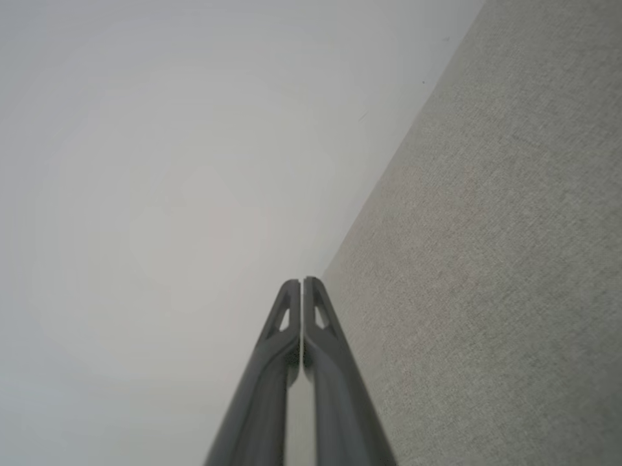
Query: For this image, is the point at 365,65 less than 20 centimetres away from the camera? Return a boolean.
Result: false
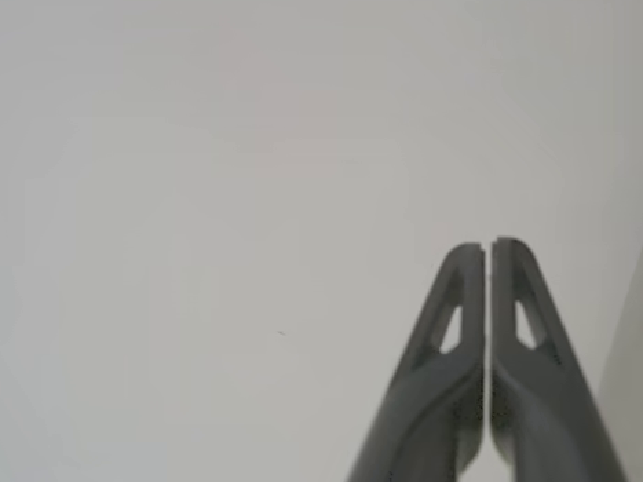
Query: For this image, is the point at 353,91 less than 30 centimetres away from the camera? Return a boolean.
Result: false
